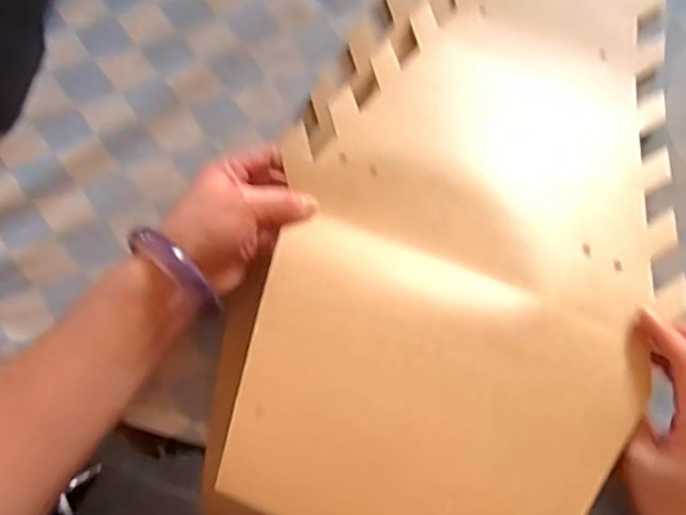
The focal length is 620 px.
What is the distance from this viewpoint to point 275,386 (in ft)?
1.182

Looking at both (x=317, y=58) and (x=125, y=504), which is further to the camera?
(x=125, y=504)

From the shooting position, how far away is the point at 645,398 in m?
0.369

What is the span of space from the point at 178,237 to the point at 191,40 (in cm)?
19.8

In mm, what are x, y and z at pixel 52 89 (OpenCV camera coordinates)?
(-220, -129, 491)

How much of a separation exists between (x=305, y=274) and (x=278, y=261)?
0.018 m

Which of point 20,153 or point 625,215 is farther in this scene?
point 20,153

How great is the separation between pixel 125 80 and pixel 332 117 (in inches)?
6.74

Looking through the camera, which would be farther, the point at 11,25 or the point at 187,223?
the point at 11,25

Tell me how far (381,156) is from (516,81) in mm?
125

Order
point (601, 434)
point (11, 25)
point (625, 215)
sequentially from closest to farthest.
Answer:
point (601, 434) < point (625, 215) < point (11, 25)

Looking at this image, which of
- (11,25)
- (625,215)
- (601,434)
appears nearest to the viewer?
(601,434)

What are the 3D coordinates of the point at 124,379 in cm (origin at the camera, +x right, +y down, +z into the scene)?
(-12.1, 6.7, 36.1)

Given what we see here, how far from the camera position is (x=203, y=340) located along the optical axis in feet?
1.463

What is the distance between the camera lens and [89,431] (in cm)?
35.4

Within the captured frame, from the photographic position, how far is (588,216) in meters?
0.410

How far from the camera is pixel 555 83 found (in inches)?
18.09

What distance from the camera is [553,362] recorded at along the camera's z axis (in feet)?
1.209

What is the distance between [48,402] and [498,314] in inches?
9.99

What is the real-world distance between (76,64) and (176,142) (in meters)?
0.099

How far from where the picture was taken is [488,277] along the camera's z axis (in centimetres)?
38.9

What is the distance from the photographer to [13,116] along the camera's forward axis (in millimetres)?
487

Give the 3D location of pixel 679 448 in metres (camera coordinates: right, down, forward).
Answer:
(0.195, 0.110, 0.351)
